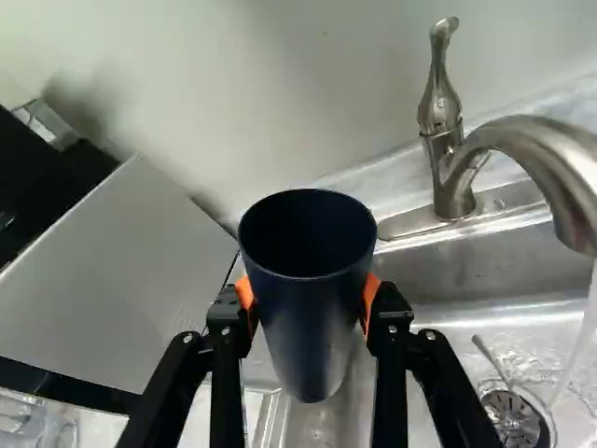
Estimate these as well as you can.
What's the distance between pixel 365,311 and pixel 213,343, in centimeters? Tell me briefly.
The 3D distance between pixel 365,311 and pixel 213,343 comes to 9.1 centimeters.

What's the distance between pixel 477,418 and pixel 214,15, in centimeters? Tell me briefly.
The 3D distance between pixel 477,418 and pixel 214,15 comes to 48.6 centimeters.

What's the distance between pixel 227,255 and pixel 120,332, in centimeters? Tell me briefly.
The 3D distance between pixel 227,255 and pixel 120,332 comes to 25.2 centimeters.

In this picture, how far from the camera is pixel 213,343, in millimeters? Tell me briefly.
Pixel 213,343 lies at roughly 117 millimeters from the camera.

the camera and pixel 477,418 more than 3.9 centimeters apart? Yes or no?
yes

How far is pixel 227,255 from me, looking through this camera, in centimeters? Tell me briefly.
From the lens, pixel 227,255 is about 55.0 centimeters away.

